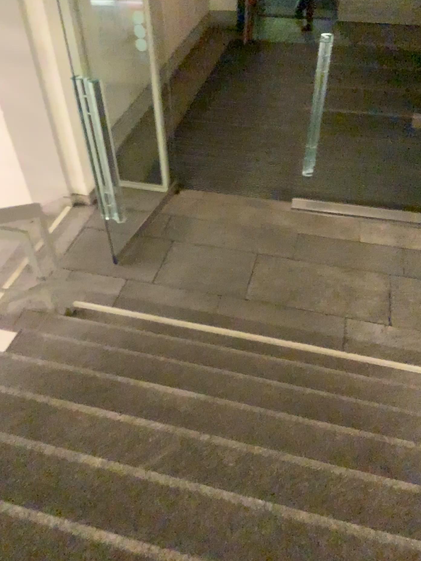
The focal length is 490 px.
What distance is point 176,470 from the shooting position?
78.2 inches

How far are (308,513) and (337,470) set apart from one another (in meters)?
0.33

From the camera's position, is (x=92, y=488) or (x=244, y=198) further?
(x=244, y=198)

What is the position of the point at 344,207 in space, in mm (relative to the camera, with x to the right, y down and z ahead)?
(1278, -702, 4629)

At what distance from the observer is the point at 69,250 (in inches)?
169

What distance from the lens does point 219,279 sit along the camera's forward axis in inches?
157

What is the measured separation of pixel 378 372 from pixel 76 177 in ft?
10.5

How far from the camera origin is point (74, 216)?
15.2 ft

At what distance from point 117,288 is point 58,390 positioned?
61.5 inches

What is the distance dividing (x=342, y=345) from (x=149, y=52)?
274cm

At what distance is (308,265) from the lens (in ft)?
13.4

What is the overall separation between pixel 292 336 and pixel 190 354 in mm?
822

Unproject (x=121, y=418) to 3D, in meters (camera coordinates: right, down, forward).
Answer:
(-0.41, 0.64, 2.26)

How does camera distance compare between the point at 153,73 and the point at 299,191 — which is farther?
the point at 299,191

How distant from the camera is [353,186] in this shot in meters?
4.87

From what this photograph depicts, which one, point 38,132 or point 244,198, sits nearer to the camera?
point 38,132

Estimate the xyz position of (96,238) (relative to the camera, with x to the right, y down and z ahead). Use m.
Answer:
(-1.03, -0.38, 4.38)

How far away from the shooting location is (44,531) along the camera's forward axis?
1.57 m

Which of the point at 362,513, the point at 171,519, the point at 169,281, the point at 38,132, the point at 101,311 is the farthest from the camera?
the point at 38,132

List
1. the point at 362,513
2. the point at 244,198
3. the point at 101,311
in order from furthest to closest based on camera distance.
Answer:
the point at 244,198 → the point at 101,311 → the point at 362,513

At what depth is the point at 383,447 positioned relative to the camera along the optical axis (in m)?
2.28

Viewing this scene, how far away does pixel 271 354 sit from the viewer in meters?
3.15

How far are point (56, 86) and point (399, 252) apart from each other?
3.21 metres
